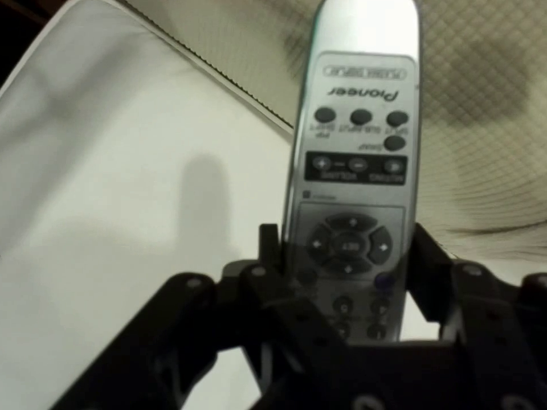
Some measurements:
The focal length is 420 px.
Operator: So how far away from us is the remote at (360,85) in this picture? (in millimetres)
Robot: 141
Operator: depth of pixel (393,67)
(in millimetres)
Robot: 142
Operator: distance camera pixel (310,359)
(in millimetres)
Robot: 82
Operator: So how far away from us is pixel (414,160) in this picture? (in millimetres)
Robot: 142
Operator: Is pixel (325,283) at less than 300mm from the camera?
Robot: Yes
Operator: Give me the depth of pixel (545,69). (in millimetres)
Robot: 222
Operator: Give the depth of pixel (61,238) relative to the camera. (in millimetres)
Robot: 420
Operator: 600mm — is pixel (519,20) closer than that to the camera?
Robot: Yes
